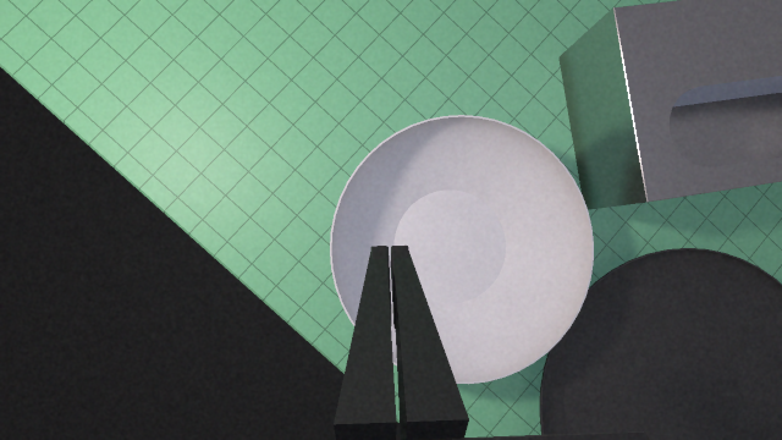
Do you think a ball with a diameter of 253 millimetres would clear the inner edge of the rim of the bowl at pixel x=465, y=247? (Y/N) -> N
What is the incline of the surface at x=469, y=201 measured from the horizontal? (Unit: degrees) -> 1
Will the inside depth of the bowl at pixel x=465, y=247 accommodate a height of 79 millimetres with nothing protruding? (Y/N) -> N
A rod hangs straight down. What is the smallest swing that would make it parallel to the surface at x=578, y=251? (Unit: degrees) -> 28
